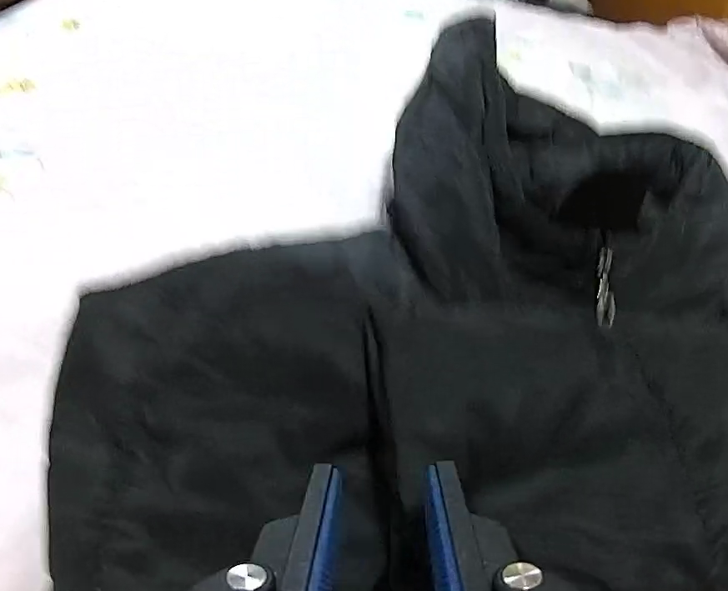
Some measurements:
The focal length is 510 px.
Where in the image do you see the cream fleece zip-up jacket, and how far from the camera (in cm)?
not visible

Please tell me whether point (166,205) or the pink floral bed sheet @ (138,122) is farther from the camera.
the pink floral bed sheet @ (138,122)

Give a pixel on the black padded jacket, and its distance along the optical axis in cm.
(554,389), 17.2 centimeters

